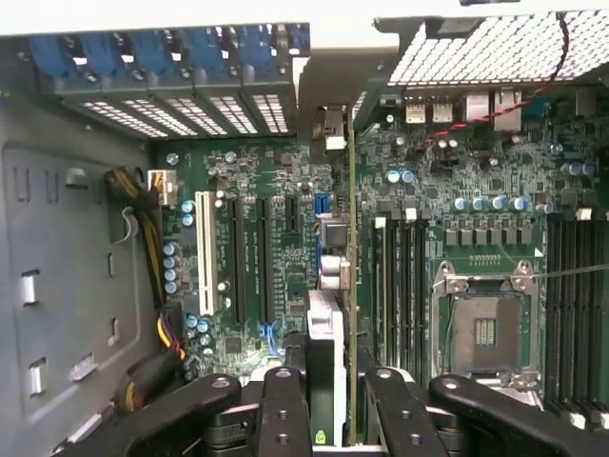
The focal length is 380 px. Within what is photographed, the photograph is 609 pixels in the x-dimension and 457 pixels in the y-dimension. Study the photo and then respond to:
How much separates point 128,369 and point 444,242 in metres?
0.218

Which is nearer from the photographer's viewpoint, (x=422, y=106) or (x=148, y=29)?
(x=148, y=29)

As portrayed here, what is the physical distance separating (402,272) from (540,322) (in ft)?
0.351

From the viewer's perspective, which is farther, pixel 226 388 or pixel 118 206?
pixel 118 206

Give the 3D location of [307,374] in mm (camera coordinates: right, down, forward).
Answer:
(1, 44, 117)

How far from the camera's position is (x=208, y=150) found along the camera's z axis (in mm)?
265

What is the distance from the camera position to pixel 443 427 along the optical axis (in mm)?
94

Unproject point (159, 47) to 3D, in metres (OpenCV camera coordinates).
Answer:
(-0.055, -0.071, 0.142)

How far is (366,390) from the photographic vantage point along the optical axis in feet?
0.346

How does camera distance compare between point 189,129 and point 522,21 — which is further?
point 189,129

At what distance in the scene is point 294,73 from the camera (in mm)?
157

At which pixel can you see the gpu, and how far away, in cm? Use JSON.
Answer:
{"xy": [351, 287], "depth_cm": 12.6}

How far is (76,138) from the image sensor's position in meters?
0.185

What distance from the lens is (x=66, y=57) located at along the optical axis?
146 millimetres

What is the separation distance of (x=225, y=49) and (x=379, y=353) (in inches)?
8.48

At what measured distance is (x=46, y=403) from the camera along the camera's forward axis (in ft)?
0.524

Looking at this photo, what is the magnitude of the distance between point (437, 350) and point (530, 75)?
0.186 m

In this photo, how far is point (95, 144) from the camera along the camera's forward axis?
0.201m

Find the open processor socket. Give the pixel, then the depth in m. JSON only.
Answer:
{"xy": [485, 328], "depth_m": 0.266}
